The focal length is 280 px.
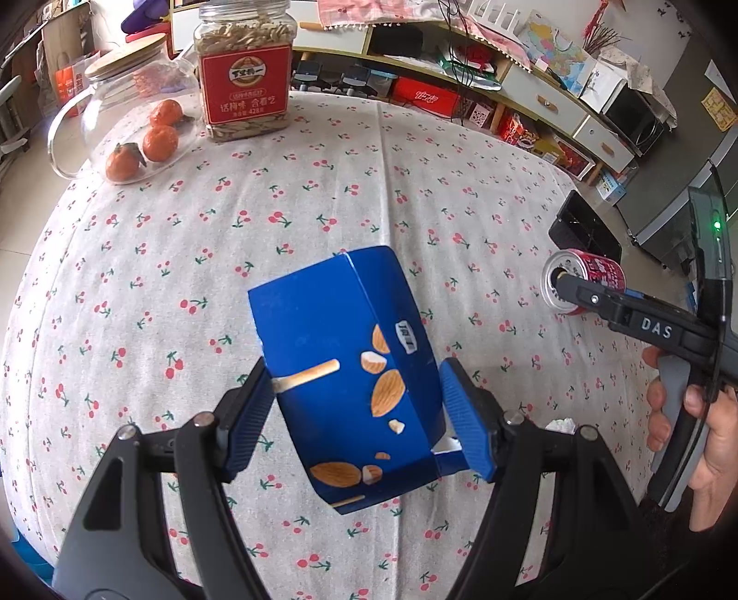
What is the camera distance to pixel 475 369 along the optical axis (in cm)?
18.7

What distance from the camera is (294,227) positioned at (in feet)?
0.669

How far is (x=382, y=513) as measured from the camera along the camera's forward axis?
0.127 m

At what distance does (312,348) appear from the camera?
4.18 inches

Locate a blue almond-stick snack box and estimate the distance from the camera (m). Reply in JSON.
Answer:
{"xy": [341, 323], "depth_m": 0.108}

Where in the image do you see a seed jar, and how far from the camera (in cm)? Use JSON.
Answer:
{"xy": [244, 69], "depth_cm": 17.6}

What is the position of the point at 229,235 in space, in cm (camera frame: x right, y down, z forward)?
(-9.3, -4.0, 19.1)

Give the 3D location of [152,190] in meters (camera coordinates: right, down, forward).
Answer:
(-0.183, -0.090, 0.195)

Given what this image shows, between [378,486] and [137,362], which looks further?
[137,362]

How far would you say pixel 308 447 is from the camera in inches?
3.80

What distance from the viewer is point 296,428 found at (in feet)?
0.323

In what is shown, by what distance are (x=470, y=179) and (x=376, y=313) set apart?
0.253 m

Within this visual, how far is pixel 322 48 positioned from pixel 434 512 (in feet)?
3.934

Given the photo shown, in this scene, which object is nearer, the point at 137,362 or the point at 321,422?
the point at 321,422

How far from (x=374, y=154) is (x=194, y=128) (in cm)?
20.4

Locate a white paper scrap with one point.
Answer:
(560,424)

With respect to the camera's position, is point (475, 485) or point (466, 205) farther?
point (466, 205)

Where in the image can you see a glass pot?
[134,115]

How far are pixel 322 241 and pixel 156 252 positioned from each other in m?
0.128

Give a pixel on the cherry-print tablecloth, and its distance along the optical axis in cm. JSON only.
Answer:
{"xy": [322, 194], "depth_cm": 22.4}

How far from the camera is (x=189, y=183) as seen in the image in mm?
205

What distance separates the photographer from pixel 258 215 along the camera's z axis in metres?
0.203
